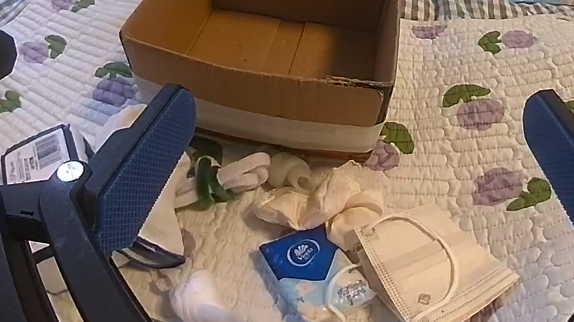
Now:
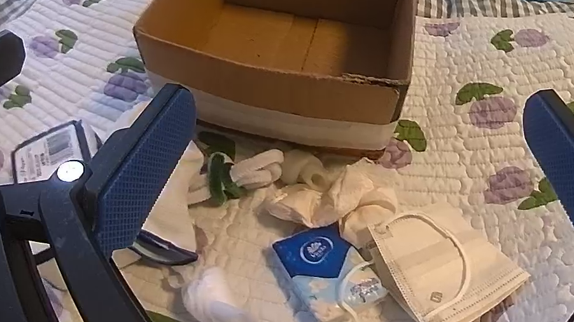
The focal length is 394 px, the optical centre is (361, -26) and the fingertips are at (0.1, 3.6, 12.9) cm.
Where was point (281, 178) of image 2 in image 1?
[268, 181]
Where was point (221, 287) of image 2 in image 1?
[209, 290]
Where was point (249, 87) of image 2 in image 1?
[236, 90]
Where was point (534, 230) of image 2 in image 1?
[523, 231]
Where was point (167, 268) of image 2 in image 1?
[155, 271]
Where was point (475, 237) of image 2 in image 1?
[463, 239]
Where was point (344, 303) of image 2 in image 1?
[332, 306]
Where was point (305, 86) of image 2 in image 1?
[291, 89]
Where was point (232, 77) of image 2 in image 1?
[219, 81]
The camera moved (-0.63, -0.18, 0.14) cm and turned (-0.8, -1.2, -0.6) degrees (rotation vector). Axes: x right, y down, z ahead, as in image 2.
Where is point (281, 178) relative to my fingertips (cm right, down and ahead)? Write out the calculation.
Match in image 1: (268, 181)
Lens distortion: too large to triangulate
Depth by eye ≈ 28.9 cm
Right of the camera ≈ -6.6 cm
Down from the camera ≈ 16.9 cm
From the fingertips = (right, down, depth) − fingertips = (-6.6, 16.9, 28.9) − (0.1, 3.6, 12.9) = (-6.7, 13.3, 16.0) cm
Between the fingers? no
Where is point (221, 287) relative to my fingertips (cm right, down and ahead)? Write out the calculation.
Match in image 1: (209, 290)
Lens distortion: too large to triangulate
Depth by eye ≈ 19.1 cm
Right of the camera ≈ -9.5 cm
Down from the camera ≈ 21.3 cm
From the fingertips = (right, down, depth) − fingertips = (-9.5, 21.3, 19.1) − (0.1, 3.6, 12.9) = (-9.6, 17.7, 6.2) cm
Between the fingers? no
